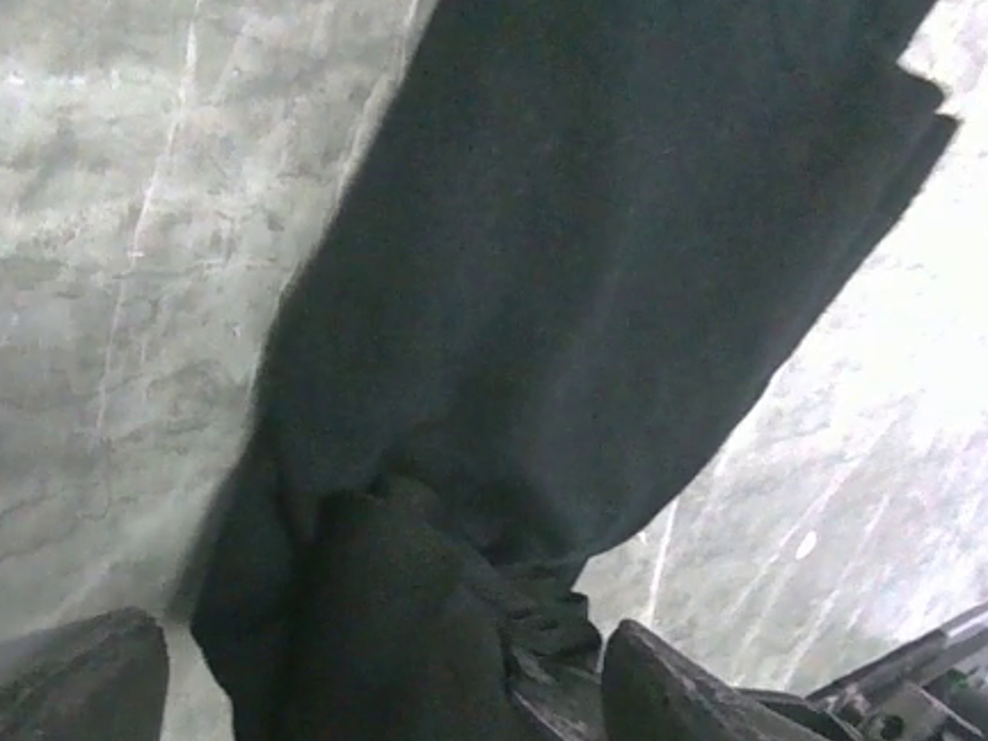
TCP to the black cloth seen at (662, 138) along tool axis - 3.3 inches
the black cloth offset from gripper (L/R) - right 1.9 inches
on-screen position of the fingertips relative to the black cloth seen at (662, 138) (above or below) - below
